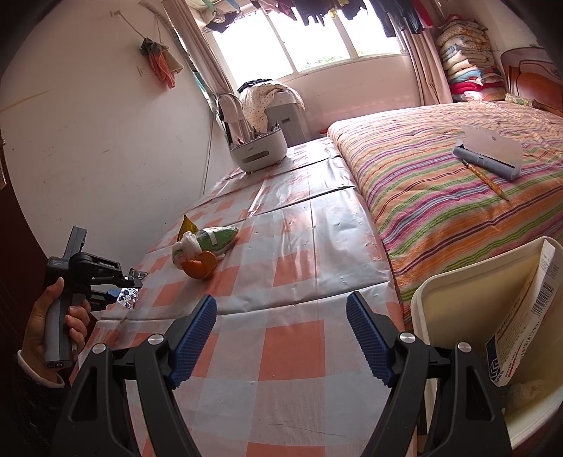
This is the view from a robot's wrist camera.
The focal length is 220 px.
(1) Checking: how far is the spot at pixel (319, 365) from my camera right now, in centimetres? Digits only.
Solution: 14.6
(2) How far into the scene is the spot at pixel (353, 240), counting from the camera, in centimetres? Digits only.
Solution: 25.6
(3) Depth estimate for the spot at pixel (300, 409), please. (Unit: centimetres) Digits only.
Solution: 11.9
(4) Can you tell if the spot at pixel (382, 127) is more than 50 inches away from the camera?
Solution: no
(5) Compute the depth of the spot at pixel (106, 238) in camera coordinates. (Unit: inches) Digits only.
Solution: 22.4
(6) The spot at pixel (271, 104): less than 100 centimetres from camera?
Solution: no
